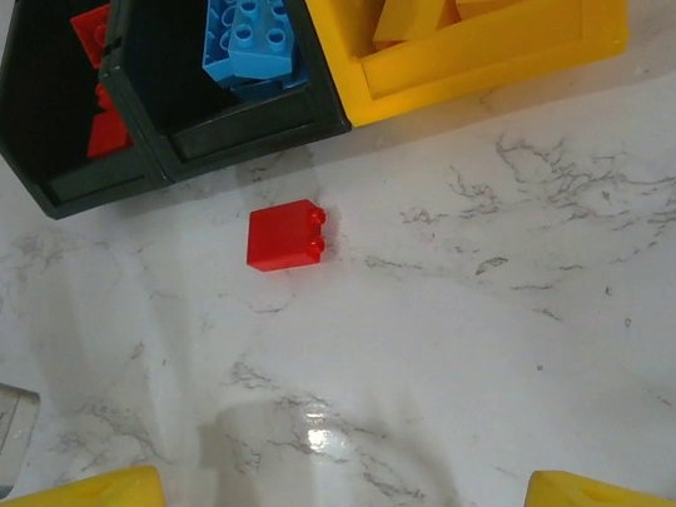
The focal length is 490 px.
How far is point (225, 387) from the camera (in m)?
0.28
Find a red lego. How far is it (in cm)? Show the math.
Pixel: (284, 238)
Edge pixels: (249, 241), (320, 230)
Apparent size = sqrt((320 - 249)^2 + (241 - 230)^2) = 72 px
Real size: about 4.1 cm
Depth = focal length * real size / apparent size = 490 * 4.1 / 72 = 27.9 cm
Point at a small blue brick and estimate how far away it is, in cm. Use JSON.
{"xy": [262, 38], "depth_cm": 24.1}
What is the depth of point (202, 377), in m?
0.29
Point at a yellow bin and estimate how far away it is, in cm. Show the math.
Pixel: (526, 38)
Edge pixels: (328, 62), (583, 62)
Apparent size = 583 - 328 = 255 px
Real size: about 10.8 cm
Depth = focal length * real size / apparent size = 490 * 10.8 / 255 = 20.8 cm
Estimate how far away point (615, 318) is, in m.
0.19
